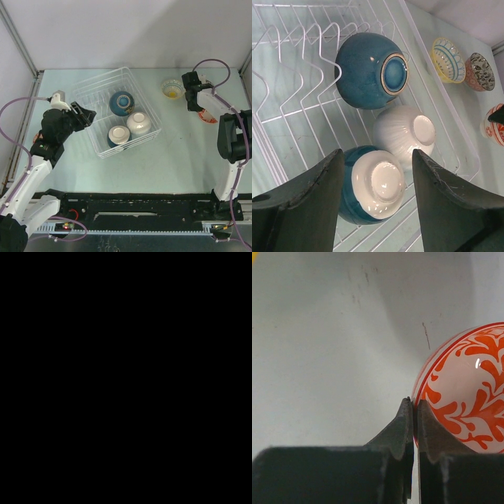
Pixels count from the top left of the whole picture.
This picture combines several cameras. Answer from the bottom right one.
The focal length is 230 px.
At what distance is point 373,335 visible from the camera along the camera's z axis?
7.87 inches

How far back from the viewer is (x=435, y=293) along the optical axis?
0.641 feet

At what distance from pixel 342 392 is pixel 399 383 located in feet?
0.17

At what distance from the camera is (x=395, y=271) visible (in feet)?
0.61

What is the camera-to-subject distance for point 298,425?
0.21 metres

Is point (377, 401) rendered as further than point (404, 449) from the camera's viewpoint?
Yes

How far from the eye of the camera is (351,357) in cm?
20.3

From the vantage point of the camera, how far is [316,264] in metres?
0.18

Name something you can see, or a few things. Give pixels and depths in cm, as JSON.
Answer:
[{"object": "red-patterned bowl", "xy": [493, 389], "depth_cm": 16.1}]

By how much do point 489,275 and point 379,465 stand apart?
22.2 centimetres

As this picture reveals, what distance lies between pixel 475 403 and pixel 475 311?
95mm

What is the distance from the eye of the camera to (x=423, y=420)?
10.2 centimetres

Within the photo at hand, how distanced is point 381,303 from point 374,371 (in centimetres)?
5.9

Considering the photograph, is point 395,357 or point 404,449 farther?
point 395,357

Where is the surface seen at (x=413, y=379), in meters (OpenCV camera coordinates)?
(0.034, 0.002, 0.216)

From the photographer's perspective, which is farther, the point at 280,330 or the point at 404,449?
the point at 280,330

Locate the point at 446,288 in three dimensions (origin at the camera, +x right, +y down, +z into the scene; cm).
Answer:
(6.1, -8.0, 19.5)

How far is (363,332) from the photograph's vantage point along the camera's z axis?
198 mm
